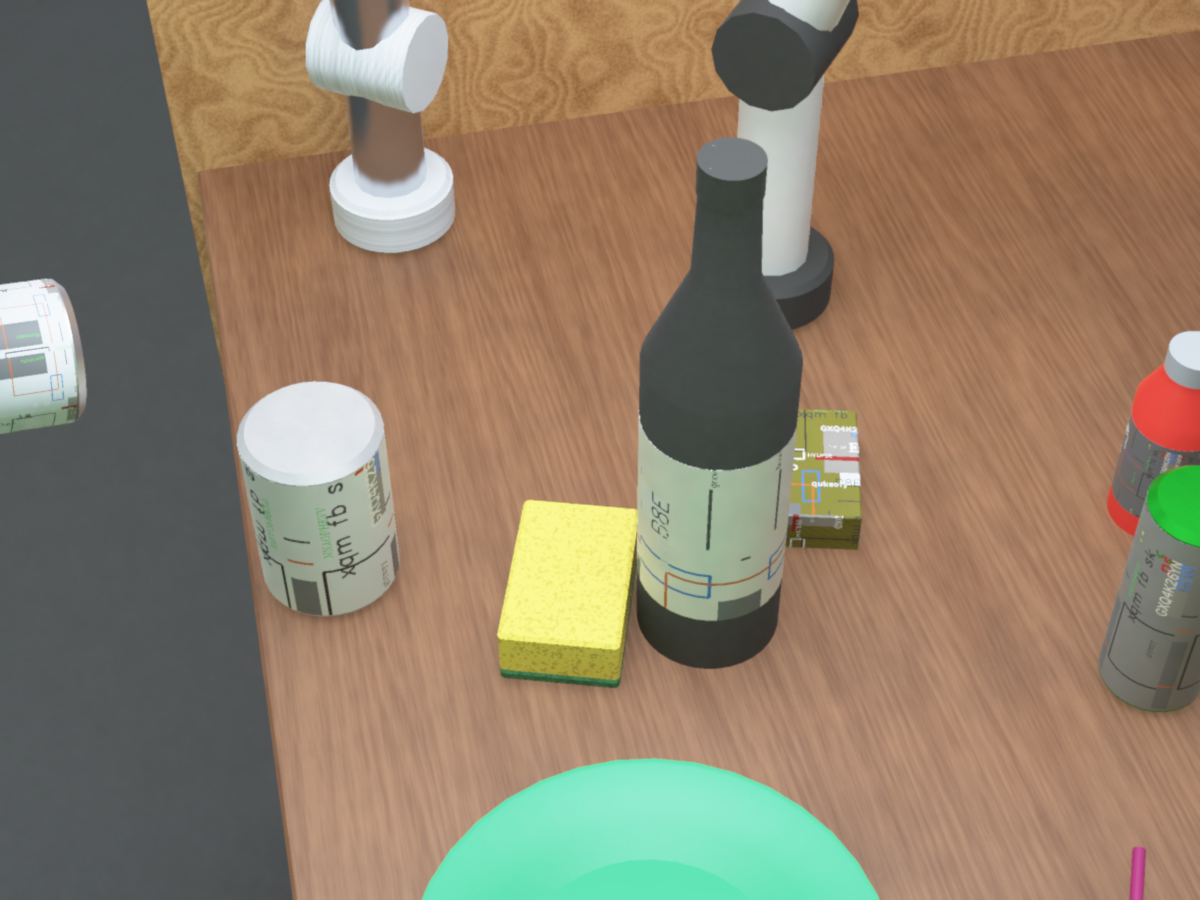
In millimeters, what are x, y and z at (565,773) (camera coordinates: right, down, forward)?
(-17, 157, 922)

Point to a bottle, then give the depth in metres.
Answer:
(717, 432), 0.865 metres

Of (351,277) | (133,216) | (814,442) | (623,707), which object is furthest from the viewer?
(133,216)

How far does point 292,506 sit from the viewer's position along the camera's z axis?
0.950m

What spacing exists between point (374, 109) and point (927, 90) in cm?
41.7

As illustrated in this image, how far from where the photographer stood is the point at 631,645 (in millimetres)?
1002

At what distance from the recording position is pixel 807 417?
108.2 centimetres

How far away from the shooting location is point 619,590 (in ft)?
3.223

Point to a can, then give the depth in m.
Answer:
[320,497], 0.946 m

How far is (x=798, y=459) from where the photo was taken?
1058 mm

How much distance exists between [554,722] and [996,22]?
0.661 metres

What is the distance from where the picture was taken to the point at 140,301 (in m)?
2.375

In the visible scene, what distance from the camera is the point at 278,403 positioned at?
973mm

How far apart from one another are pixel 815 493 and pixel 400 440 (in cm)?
24.6

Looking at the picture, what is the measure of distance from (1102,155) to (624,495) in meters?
0.454

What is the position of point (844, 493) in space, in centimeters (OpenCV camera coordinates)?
(13.4, 2.4, 104.0)

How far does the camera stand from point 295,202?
1264 millimetres

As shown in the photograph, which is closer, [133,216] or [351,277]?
[351,277]

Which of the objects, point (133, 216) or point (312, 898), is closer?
point (312, 898)
